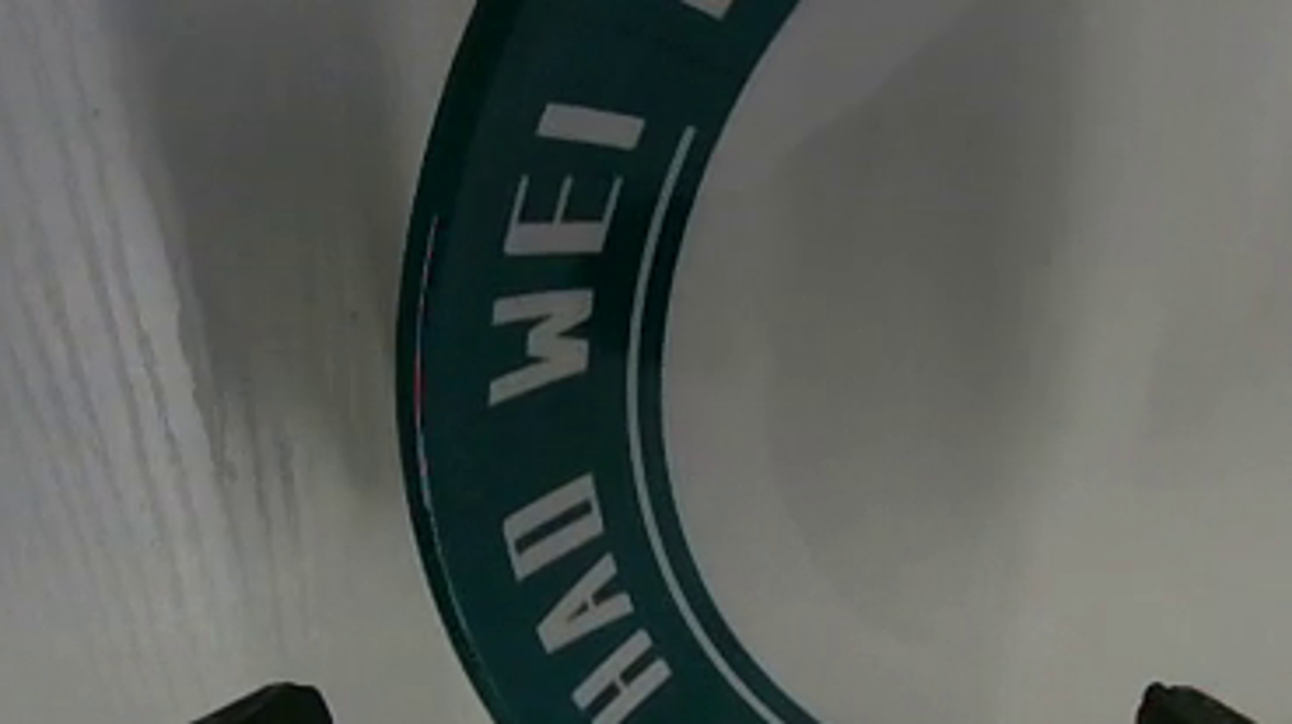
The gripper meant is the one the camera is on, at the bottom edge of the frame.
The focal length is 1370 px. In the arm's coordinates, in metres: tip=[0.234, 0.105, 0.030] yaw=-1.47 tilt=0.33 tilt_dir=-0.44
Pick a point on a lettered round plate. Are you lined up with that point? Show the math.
Lettered round plate: pixel (1087, 204)
Spot straight below the gripper: (701, 599)
Offset right in the picture: about 0.044 m
Offset up in the picture: about 0.046 m
Picture right, in the arm's axes = (cos(yaw), sin(yaw)) = (cos(-1.47), sin(-1.47)) = (0.101, -0.995)
Picture up, in the arm's axes = (-sin(yaw), cos(yaw)) = (0.995, 0.101)
Move = offset right * picture right + offset up * picture up = 0.044 * (0.101, -0.995) + 0.046 * (0.995, 0.101) = (0.050, -0.039) m
Target = tip + move = (0.234, 0.105) + (0.050, -0.039) = (0.284, 0.066) m
Length of the move = sqrt(0.050^2 + (-0.039)^2) = 0.063 m
Lined up (within 0.02 m)? 0.063 >= 0.02, so no
